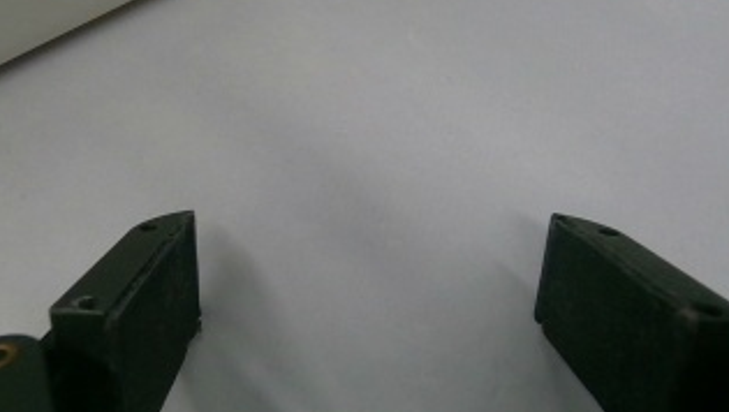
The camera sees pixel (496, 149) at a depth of 4.9 inches.
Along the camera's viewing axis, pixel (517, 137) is 5.0 inches out.
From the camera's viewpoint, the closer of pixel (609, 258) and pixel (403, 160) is pixel (609, 258).
